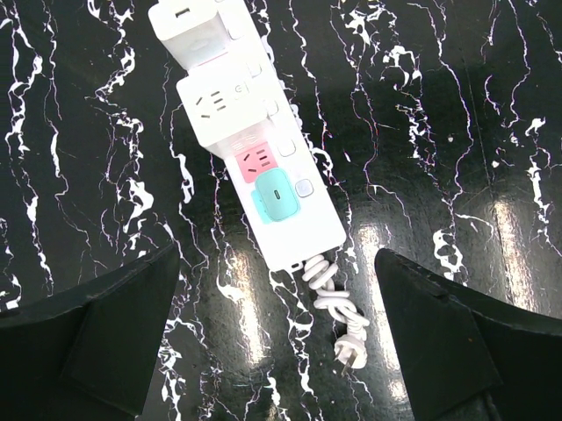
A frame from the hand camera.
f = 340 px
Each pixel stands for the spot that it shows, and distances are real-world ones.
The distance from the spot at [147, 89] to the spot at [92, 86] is 6.3 cm.
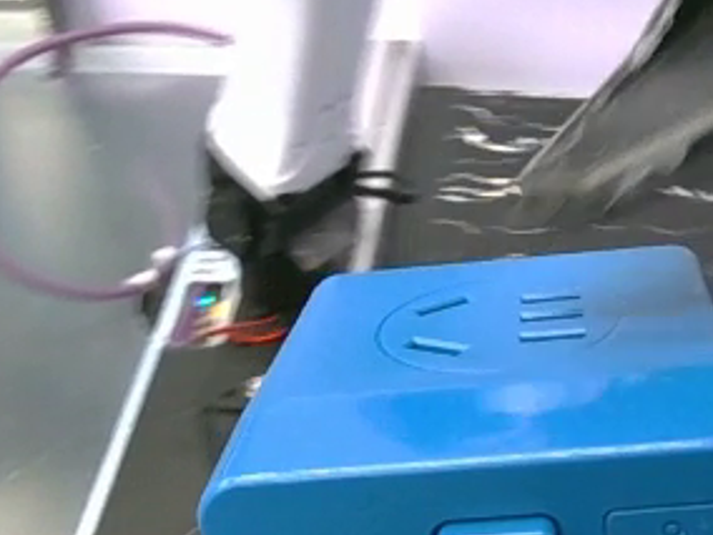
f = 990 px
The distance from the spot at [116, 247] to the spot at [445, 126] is 26.6 cm.
